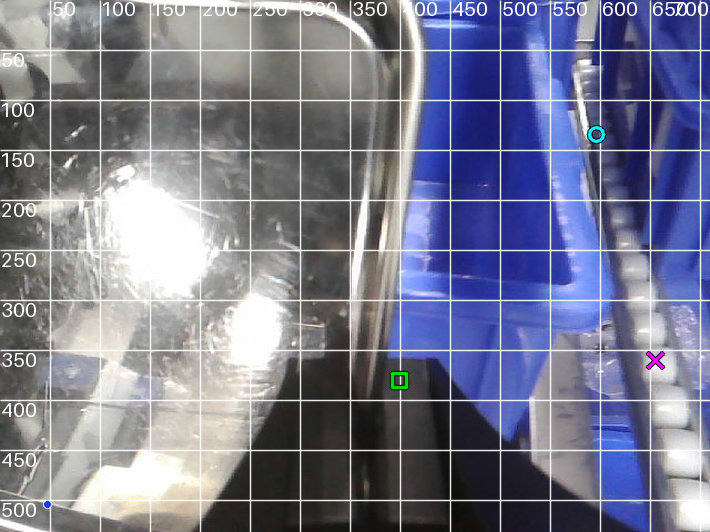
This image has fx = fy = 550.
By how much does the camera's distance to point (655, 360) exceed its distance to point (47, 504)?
22.6 centimeters

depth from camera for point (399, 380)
10.6 centimeters

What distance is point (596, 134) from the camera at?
65.5 centimeters

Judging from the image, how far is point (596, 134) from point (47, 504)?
64.8 centimeters

